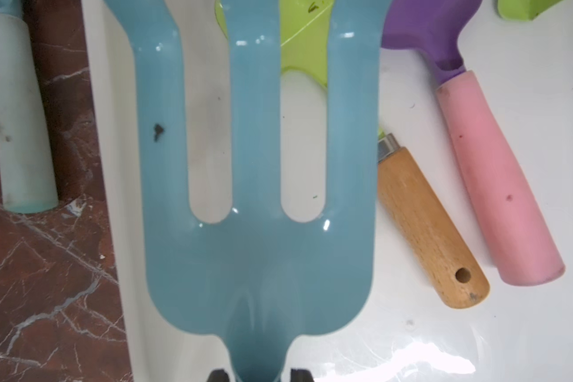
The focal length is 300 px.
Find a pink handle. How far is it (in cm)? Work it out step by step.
Pixel: (513, 225)
Opposite edges: (448, 81), (538, 284)
Size in the image = √((538 - 448)² + (284 - 81)²) = 222 px
Physical size ≈ 10.1 cm
Depth = focal length × physical size / size in the image = 300 × 10.1 / 222 = 13.6 cm
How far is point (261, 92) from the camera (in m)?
0.080
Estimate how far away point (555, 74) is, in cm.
15.8
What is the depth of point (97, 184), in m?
0.183
